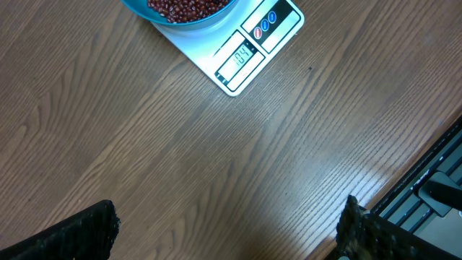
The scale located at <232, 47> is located 276mm from the end effector's fingertips.
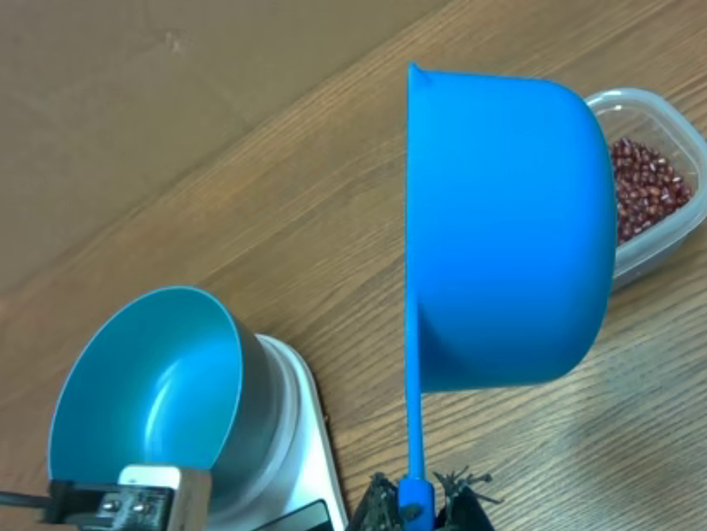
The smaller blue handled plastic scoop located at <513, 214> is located 53mm from the end effector's fingertips.
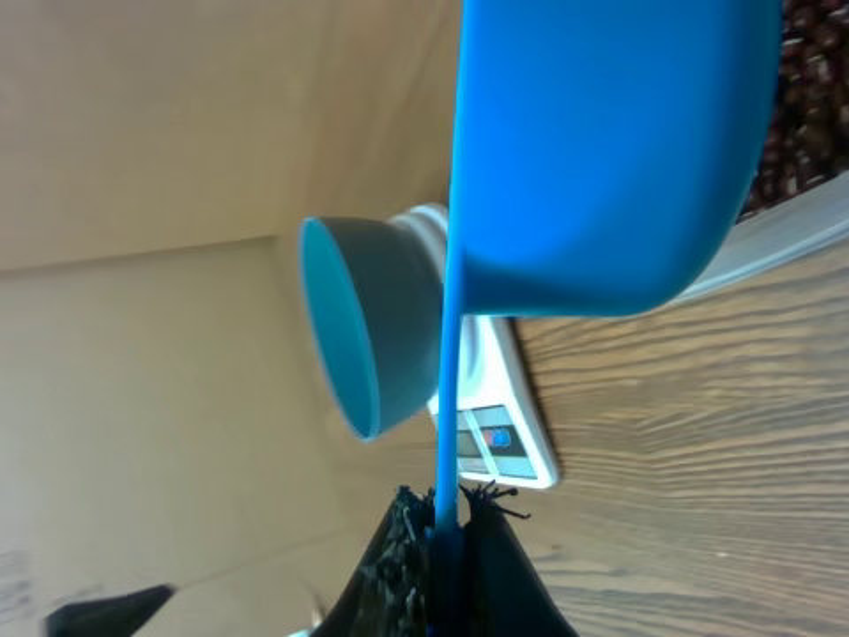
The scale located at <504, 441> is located 320mm from the end effector's fingertips.
